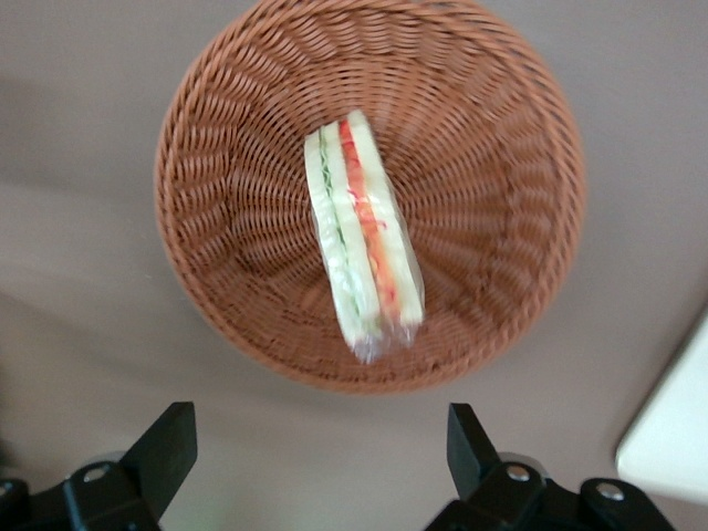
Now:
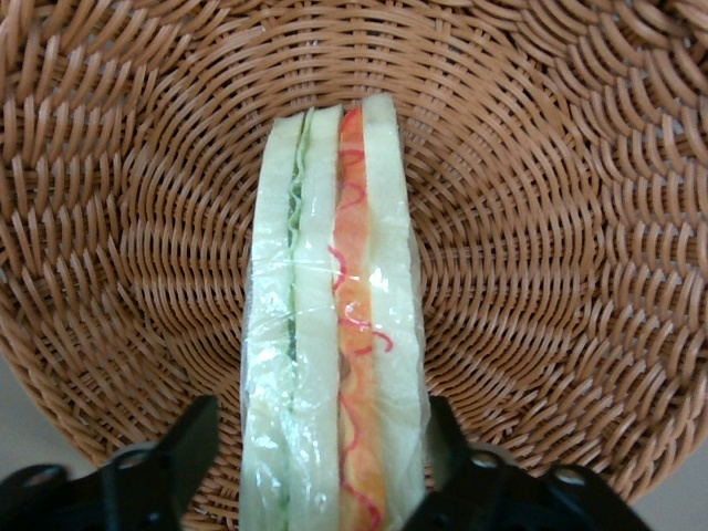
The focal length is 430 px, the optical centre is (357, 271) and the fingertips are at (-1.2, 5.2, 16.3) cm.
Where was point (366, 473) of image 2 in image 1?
[385, 279]
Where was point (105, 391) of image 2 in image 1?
[244, 313]
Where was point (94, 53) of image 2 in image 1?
[209, 128]
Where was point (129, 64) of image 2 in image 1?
[224, 128]
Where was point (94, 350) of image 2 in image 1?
[233, 292]
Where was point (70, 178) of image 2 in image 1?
[205, 196]
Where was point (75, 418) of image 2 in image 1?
[233, 329]
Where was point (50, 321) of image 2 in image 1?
[210, 277]
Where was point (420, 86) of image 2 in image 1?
[377, 99]
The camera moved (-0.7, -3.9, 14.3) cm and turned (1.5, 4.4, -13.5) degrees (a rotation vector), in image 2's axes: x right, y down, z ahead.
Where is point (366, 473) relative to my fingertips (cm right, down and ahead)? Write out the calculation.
Same point in image 1: (385, 279)
Lens distortion: small
Without the rotation = (385, 279) rotated by (-1.5, -4.4, 13.5) degrees = (348, 293)
Disparity in y = 293 - 473 = -180 px
Pixels from centre = 293 - 271 = 22 px
Depth = (focal length * move down - pixels from centre * move ahead) / disparity = (430 * (-3.9) - 22 * 14.3) / (-180) = (-1677 - 314.6) / (-180) = -1991.6 / (-180) = 11.1 cm
Right of the camera = (x - centre x) * depth / focal length = (366 - 357) * 11.1 / 430 = 0.2 cm
Down from the camera = (y - centre y) * depth / focal length = (473 - 271) * 11.1 / 430 = 5.2 cm
Offset = (right, down, depth) - fingertips = (0.2, 5.2, 11.1) - (-1.2, 5.2, 16.3) = (1.4, 0.0, -5.2) cm
Between the fingers? no
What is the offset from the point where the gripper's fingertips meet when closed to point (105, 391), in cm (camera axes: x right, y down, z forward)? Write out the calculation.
Same point in image 1: (244, 313)
Lens distortion: small
Without the rotation = (244, 313) rotated by (-1.5, -4.4, 13.5) degrees = (200, 293)
Disparity in y = 293 - 391 = -98 px
Pixels from centre = 293 - 271 = 22 px
Depth = (focal length * move down - pixels from centre * move ahead) / disparity = (430 * (-3.9) - 22 * 14.3) / (-98) = (-1677 - 314.6) / (-98) = -1991.6 / (-98) = 20.3 cm
Right of the camera = (x - centre x) * depth / focal length = (105 - 357) * 20.3 / 430 = -11.9 cm
Down from the camera = (y - centre y) * depth / focal length = (391 - 271) * 20.3 / 430 = 5.7 cm
Offset = (right, down, depth) - fingertips = (-11.9, 5.7, 20.3) - (-1.2, 5.2, 16.3) = (-10.7, 0.5, 4.0) cm
Between the fingers? no
